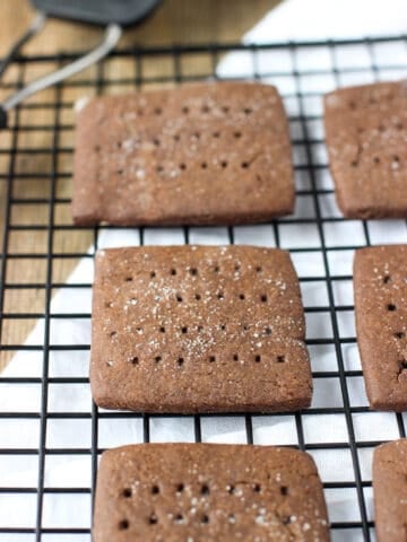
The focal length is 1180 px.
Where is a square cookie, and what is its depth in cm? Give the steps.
Position in the image: (199, 331)
Opposite edges: (93, 322), (303, 340)
Span in the image = √((303 − 93)² + (340 − 322)²) = 211 px
Physical span ≈ 6.3 cm
Depth = focal length × physical span / span in the image = 1180 × 6.3 / 211 = 35.2 cm
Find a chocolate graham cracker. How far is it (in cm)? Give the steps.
Position in the image: (183, 157)
Opposite edges: (75, 166), (289, 148)
Span in the image = √((289 − 75)² + (166 − 148)²) = 215 px
Physical span ≈ 7.0 cm
Depth = focal length × physical span / span in the image = 1180 × 7.0 / 215 = 38.4 cm
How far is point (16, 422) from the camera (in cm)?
34.7
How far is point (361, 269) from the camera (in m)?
0.362
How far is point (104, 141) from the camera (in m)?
0.389
